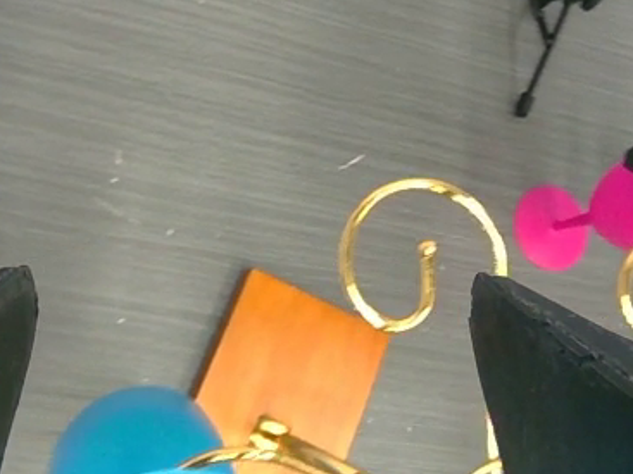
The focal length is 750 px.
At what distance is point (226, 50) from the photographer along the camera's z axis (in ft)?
1.908

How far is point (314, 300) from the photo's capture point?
560 millimetres

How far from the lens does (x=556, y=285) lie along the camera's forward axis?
661 millimetres

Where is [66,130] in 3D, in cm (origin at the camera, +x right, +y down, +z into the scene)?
(-18.3, -7.8, 52.9)

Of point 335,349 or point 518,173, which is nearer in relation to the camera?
point 335,349

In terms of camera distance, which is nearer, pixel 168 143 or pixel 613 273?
pixel 168 143

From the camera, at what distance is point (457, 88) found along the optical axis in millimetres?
654

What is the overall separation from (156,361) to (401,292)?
202 millimetres

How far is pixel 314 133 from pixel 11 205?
0.239m

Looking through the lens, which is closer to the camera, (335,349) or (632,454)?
(632,454)

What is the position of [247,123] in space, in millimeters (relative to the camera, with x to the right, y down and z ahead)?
(-55, -90, 580)

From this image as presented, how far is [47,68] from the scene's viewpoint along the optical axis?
53.0 centimetres

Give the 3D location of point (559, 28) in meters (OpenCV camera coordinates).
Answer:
(0.214, -0.185, 0.664)

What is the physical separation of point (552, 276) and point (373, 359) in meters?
0.197

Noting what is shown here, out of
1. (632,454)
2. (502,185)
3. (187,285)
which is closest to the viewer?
(632,454)

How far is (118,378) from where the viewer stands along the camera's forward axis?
0.520 m

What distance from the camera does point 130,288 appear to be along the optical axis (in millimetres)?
531

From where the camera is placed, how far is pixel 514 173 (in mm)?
663

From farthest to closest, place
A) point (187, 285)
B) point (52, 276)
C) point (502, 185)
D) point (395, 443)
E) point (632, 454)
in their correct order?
point (502, 185) > point (395, 443) > point (187, 285) > point (52, 276) > point (632, 454)

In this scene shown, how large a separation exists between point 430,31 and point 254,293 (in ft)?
0.939

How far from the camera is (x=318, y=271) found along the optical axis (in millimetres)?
585

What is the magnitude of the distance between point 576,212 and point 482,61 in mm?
159

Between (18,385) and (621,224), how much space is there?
502 millimetres
